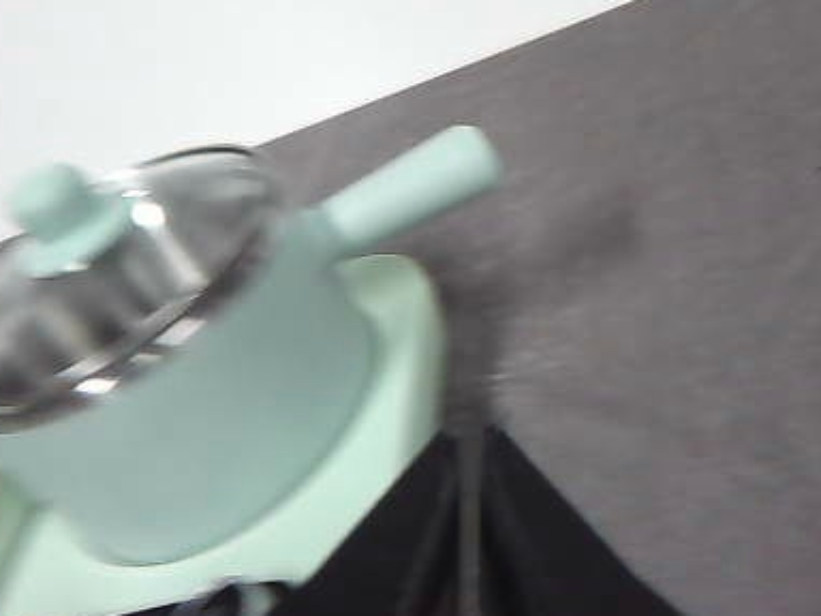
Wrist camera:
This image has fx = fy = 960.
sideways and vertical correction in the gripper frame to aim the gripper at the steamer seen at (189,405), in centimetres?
It's 9.7 cm left and 10.7 cm down in the gripper's frame.
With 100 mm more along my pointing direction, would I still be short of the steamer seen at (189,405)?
Yes.
